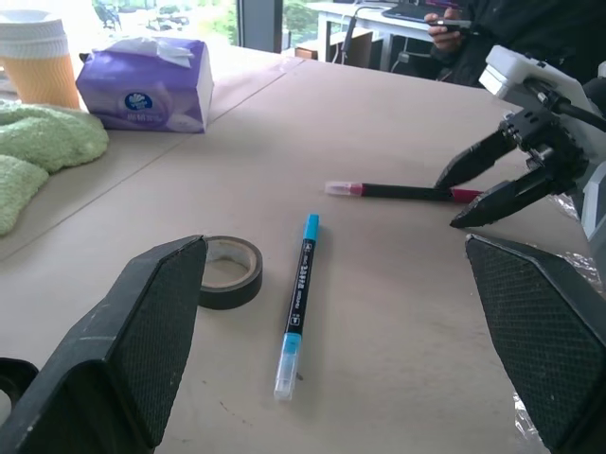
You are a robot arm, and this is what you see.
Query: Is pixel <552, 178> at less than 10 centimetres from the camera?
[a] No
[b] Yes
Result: [a] No
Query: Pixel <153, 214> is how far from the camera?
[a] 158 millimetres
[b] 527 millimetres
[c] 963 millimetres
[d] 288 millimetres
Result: [d] 288 millimetres
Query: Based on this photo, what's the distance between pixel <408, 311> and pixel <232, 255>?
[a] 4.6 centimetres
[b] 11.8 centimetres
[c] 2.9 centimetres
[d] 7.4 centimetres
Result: [b] 11.8 centimetres
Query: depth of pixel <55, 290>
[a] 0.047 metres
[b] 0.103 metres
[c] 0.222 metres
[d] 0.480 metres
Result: [c] 0.222 metres
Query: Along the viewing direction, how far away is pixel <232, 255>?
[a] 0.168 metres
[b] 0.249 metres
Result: [b] 0.249 metres
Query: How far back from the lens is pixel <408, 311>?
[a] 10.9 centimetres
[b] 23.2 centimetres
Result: [b] 23.2 centimetres
